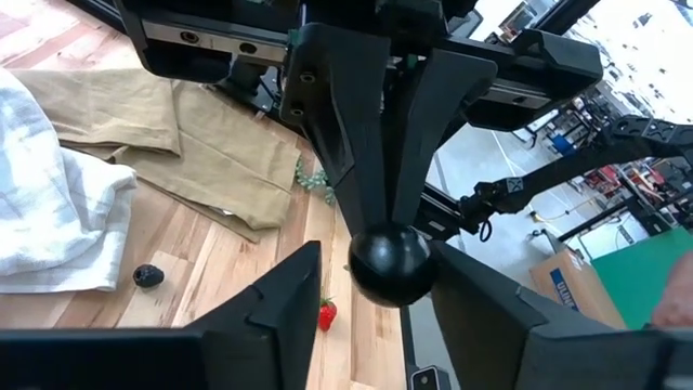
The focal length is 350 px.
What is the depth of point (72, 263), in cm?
32.4
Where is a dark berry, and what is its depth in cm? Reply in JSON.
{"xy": [147, 275], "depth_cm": 35.1}
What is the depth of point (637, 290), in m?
3.11
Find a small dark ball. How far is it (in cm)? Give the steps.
Position in the image: (391, 264)
Endpoints: (374, 226), (408, 304)
Apparent size = √((408 - 374)² + (304 - 226)²) = 85 px
True size ≈ 2.3 cm
Depth = focal length · true size / apparent size = 350 · 2.3 / 85 = 9.5 cm
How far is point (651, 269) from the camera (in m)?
3.12
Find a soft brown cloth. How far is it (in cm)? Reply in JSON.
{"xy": [196, 147], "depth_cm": 51.4}
